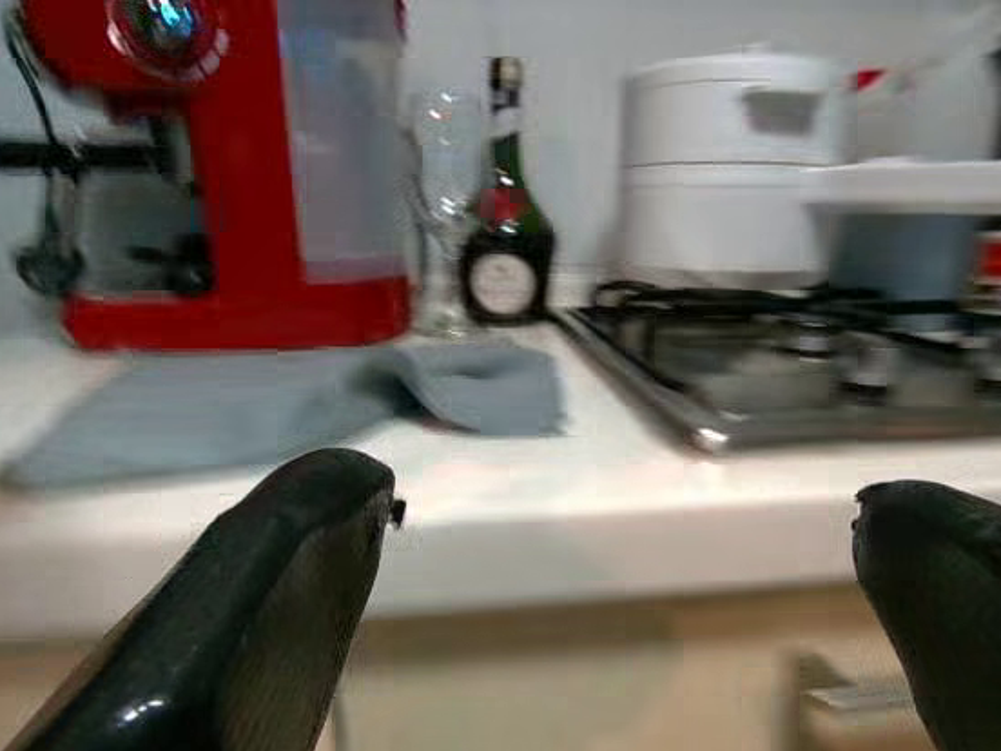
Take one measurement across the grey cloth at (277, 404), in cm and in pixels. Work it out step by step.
True size ≈ 26.4 cm
Edges: (44, 431), (557, 372)
Size in the image = √((557 − 44)² + (431 − 372)²) = 516 px
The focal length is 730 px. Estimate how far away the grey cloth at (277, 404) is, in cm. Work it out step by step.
Distance from the camera = focal length × true size / size in the image = 730 × 26.4 / 516 = 37.3 cm
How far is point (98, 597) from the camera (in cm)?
23.5
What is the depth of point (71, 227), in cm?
58.1
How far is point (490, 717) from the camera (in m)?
0.286
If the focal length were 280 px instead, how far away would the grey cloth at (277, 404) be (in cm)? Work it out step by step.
Distance from the camera = focal length × true size / size in the image = 280 × 26.4 / 516 = 14.3 cm
